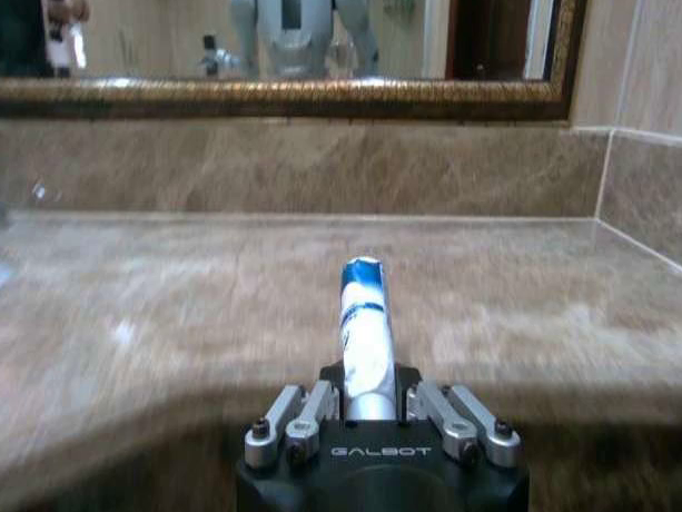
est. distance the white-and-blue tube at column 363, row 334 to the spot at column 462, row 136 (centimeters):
49.3
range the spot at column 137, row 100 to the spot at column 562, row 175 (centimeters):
74.3
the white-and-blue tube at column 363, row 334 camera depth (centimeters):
21.3
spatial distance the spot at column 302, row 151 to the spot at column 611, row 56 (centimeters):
53.4
